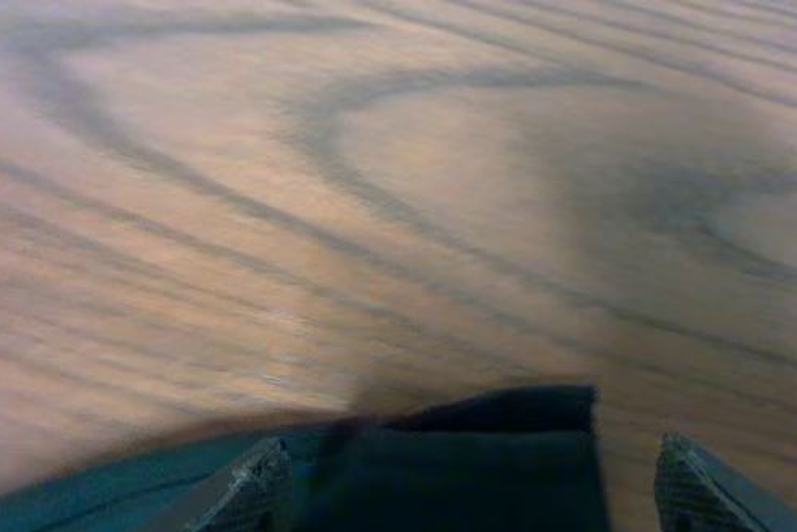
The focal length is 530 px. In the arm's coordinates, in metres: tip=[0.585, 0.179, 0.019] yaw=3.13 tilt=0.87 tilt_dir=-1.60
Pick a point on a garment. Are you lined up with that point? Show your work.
Garment: pixel (450, 494)
Going straight down, the gripper lands at: (465, 491)
Error right in the image ≈ -0.003 m
Error up in the image ≈ 0.000 m
Image right, in the arm's axes = (cos(yaw), sin(yaw)) = (cos(3.13), sin(3.13)) = (-1.000, 0.012)
Image up, in the arm's axes = (-sin(yaw), cos(yaw)) = (-0.012, -1.000)
Move = error right × image right + error up × image up = -0.003 × (-1.000, 0.012) + 0.000 × (-0.012, -1.000) = (0.003, 0.000) m
Target = tip + move = (0.585, 0.179) + (0.003, 0.000) = (0.588, 0.179) m
Length of the move = √(0.003² + 0.000²) = 0.003 m
Lined up (within 0.02 m)? 0.003 < 0.02, so yes
